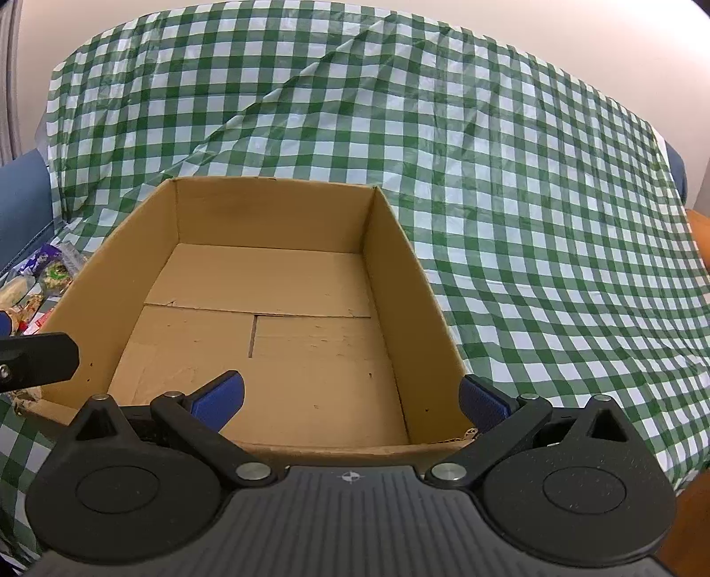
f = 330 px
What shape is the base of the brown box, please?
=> It is rectangular.
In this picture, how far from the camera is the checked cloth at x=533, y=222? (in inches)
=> It's roughly 22.4 inches from the lens.
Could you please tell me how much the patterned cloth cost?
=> Sorry, the photo can't show that.
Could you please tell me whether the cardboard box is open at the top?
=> Yes, the cardboard box is open at the top.
